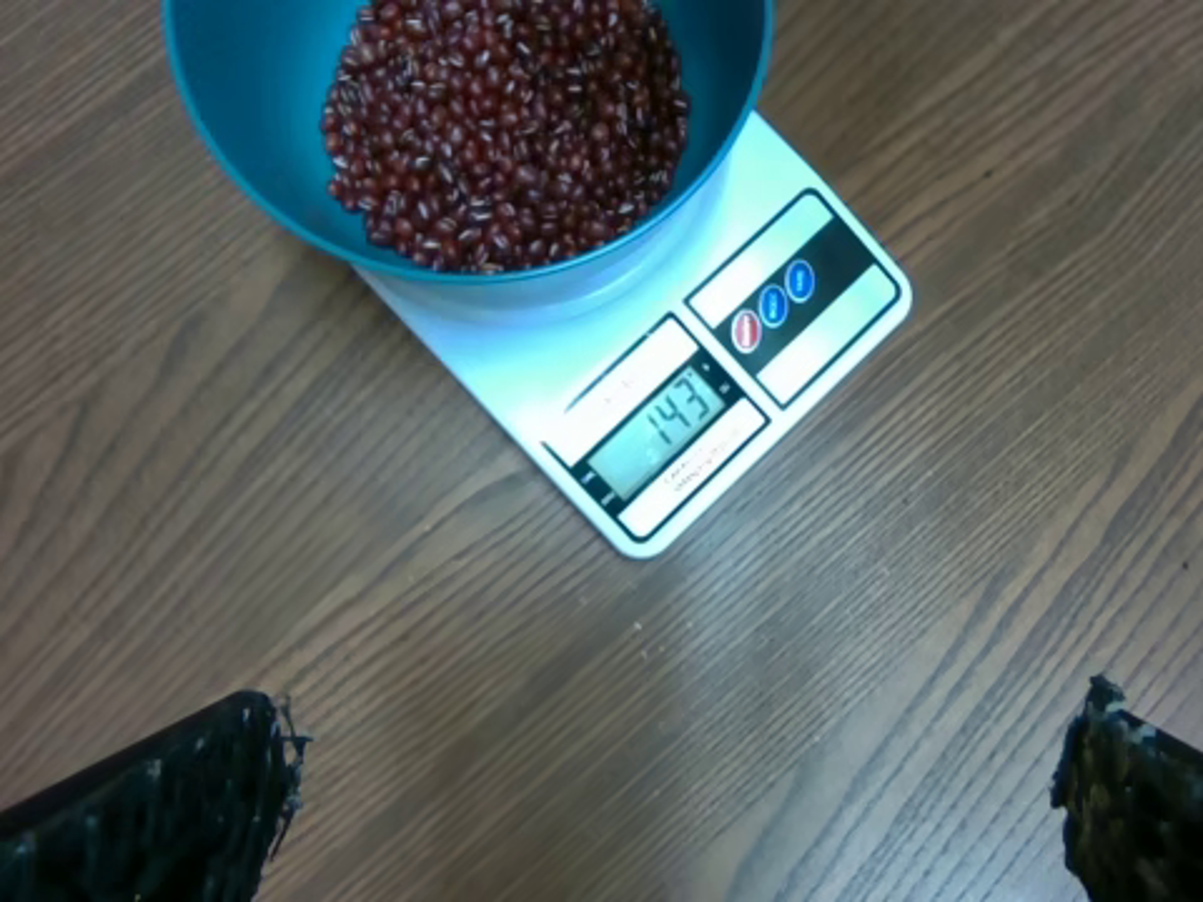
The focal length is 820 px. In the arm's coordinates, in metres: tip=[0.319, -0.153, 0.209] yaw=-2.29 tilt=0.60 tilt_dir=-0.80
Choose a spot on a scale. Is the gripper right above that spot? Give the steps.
Scale: pixel (708, 377)
Going straight down, the gripper lands at: (648, 621)
Error right in the picture ≈ 0.019 m
Error up in the picture ≈ 0.090 m
Picture right, in the arm's axes = (cos(yaw), sin(yaw)) = (cos(-2.29), sin(-2.29)) = (-0.659, -0.752)
Picture up, in the arm's axes = (-sin(yaw), cos(yaw)) = (0.752, -0.659)
Move = error right × picture right + error up × picture up = 0.019 × (-0.659, -0.752) + 0.090 × (0.752, -0.659) = (0.055, -0.074) m
Target = tip + move = (0.319, -0.153) + (0.055, -0.074) = (0.374, -0.227) m
Distance to move = √(0.055² + (-0.074)²) = 0.092 m
Lined up (within 0.02 m)? 0.092 ≥ 0.02, so no
